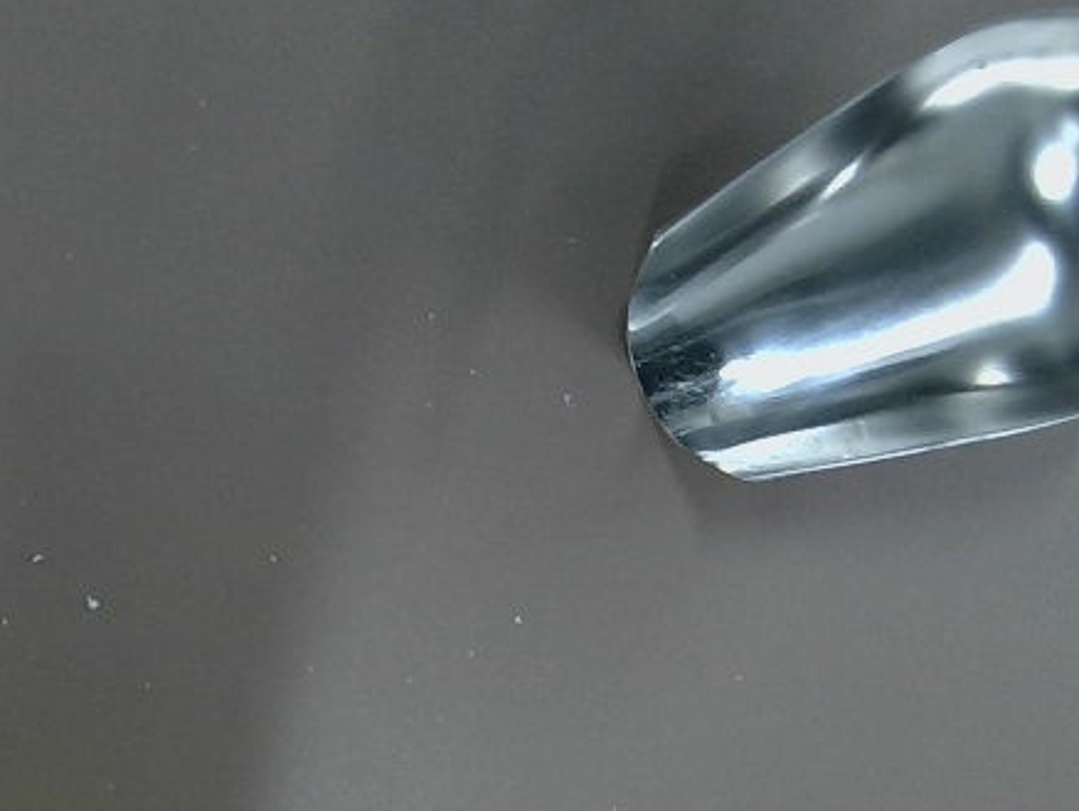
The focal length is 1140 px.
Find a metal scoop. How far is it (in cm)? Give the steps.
Pixel: (1003, 237)
Opposite edges: (861, 96), (1056, 421)
Apparent size = √((1056 − 861)² + (421 − 96)²) = 379 px
Real size ≈ 9.7 cm
Distance from the camera = focal length × real size ÷ apparent size = 1140 × 9.7 ÷ 379 = 29.2 cm
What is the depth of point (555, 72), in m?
0.309
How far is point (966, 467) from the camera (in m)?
0.319
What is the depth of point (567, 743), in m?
0.322
